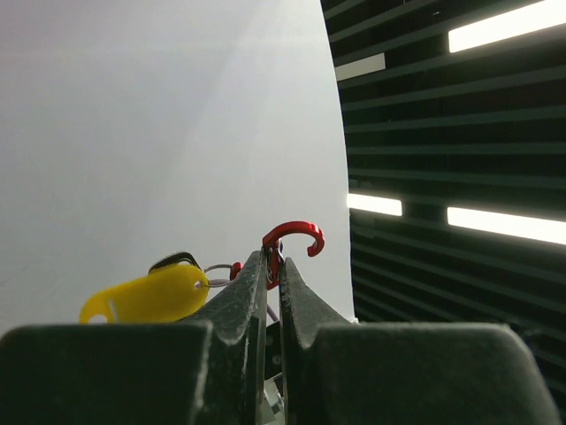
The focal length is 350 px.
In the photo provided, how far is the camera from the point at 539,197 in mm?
2012

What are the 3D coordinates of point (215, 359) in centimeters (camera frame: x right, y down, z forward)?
(-0.7, 1.7, 4.0)

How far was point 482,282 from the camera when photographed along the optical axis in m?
2.582

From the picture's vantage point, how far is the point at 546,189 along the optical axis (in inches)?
77.63

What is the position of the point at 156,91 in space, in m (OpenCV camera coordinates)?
(-0.225, -0.232, 0.649)

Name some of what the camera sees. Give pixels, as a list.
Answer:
- small dark red keyring (278, 232)

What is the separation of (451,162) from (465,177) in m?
0.150

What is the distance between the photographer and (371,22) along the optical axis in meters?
2.308

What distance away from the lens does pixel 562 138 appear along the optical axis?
1.776 metres

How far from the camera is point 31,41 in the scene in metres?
0.545

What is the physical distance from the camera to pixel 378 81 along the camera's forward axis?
8.293 feet

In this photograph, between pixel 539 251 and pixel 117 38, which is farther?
pixel 539 251

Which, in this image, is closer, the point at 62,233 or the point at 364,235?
the point at 62,233

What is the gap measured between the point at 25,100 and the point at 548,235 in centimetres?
251.0

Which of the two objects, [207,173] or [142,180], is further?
[207,173]

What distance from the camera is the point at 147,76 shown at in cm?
63.7

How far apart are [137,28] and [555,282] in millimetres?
2613

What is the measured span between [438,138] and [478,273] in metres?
1.083
